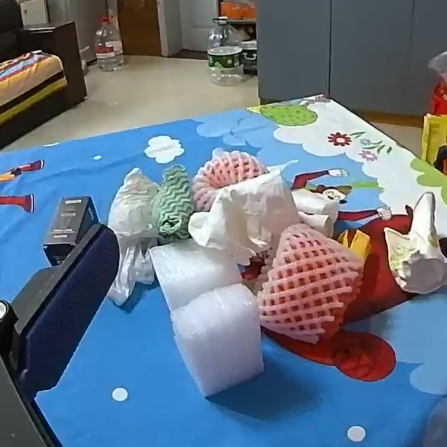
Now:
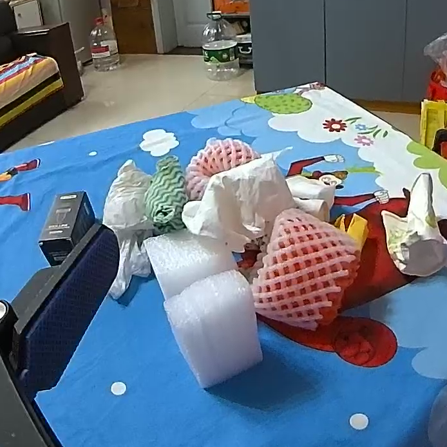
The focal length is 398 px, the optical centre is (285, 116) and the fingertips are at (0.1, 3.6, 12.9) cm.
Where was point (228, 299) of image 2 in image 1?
[234, 311]
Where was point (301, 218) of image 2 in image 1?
[307, 233]
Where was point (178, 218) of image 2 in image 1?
[184, 228]
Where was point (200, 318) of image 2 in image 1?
[206, 330]
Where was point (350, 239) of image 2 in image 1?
[353, 256]
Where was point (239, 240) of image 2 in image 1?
[244, 253]
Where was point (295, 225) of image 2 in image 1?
[301, 241]
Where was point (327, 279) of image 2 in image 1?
[330, 294]
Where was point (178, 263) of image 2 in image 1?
[184, 274]
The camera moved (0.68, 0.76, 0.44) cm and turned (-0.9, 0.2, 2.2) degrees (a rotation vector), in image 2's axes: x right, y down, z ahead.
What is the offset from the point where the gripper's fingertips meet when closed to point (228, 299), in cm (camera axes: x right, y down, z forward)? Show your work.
Same point in image 1: (234, 311)
Lens distortion: too large to triangulate
Depth ≈ 21.7 cm
Right of the camera ≈ -3.4 cm
Down from the camera ≈ 10.9 cm
Offset = (right, down, depth) − fingertips = (-3.4, 10.9, 21.7) − (0.1, 3.6, 12.9) = (-3.5, 7.3, 8.8) cm
Between the fingers? no
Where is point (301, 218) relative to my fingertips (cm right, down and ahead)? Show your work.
Same point in image 1: (307, 233)
Lens distortion: small
Without the rotation = (307, 233) rotated by (0.9, -0.2, -2.2) degrees = (310, 225)
Parallax in x = 310 − 301 = 9 px, too small to triangulate
Depth ≈ 29.4 cm
Right of the camera ≈ 1.2 cm
Down from the camera ≈ 7.7 cm
Offset = (right, down, depth) − fingertips = (1.2, 7.7, 29.4) − (0.1, 3.6, 12.9) = (1.1, 4.1, 16.5) cm
Between the fingers? no
